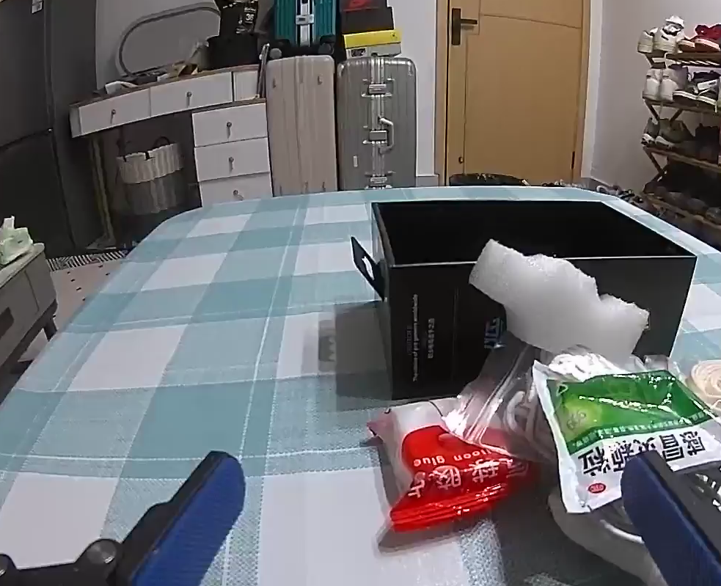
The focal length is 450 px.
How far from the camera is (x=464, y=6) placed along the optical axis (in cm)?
206.1

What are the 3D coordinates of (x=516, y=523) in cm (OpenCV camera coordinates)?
(5.8, 8.9, 15.0)

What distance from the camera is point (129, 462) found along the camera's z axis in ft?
0.630

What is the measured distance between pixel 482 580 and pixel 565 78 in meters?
2.775

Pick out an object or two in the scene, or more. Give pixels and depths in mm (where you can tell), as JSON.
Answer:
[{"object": "clear zip bag", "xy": [496, 394]}, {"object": "red packet", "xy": [460, 482], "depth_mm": 151}]

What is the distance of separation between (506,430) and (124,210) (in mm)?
2281

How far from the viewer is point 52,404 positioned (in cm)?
23.4

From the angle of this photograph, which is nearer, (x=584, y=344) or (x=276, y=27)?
(x=584, y=344)

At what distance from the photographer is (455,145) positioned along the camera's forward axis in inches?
95.30

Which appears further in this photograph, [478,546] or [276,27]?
[276,27]

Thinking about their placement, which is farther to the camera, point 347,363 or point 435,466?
point 347,363

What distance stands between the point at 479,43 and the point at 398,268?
246.8 centimetres

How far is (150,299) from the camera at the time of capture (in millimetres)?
364

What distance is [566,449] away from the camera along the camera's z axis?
0.432 ft

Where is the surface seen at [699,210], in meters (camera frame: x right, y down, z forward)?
(1.230, -0.334, 1.303)

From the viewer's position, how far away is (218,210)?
617 millimetres

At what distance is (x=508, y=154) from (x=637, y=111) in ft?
2.626

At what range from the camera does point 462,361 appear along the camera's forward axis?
22.0 centimetres
